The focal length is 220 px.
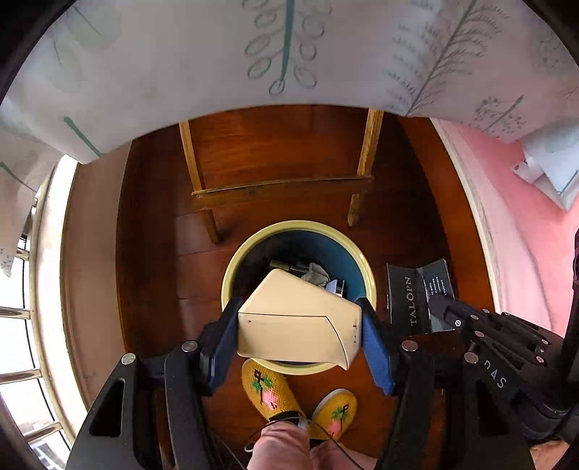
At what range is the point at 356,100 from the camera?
106 millimetres

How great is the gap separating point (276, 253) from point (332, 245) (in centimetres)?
11.8

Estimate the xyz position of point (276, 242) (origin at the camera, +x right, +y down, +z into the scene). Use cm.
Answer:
(-3.8, -0.9, 37.9)

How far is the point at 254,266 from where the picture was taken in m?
0.404

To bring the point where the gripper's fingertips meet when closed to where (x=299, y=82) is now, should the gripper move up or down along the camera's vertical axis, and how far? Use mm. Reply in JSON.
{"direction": "up", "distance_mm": 118}

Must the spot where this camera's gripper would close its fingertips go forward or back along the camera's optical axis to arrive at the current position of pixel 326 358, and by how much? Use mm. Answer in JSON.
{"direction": "back", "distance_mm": 42}

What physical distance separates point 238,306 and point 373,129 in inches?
17.90

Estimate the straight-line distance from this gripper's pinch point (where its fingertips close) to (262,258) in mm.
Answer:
285

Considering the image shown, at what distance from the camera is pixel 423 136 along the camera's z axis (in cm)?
48.2

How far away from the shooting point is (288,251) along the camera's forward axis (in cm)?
44.8

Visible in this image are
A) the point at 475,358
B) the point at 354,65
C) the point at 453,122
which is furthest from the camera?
the point at 453,122

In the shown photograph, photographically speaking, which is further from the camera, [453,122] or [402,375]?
[453,122]

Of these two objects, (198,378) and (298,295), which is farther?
(298,295)

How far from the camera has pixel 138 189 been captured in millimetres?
563

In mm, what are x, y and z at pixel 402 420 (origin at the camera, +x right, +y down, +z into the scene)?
(27, 45, 40)

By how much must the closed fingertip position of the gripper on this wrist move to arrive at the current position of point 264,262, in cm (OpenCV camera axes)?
(-6.7, -0.6, 30.1)

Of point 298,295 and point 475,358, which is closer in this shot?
point 475,358

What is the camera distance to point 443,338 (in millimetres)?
560

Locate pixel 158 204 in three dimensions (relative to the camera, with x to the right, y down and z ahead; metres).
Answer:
(-0.431, -0.134, 0.577)

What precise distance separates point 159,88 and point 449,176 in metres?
0.580

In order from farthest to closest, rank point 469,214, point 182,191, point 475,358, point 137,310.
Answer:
point 182,191, point 137,310, point 469,214, point 475,358

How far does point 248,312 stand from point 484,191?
0.496 meters

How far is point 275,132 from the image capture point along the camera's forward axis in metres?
0.676

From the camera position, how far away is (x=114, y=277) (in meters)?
0.422

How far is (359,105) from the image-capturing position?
0.364 feet

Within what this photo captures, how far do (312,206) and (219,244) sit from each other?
284 millimetres

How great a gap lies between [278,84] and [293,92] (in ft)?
0.034
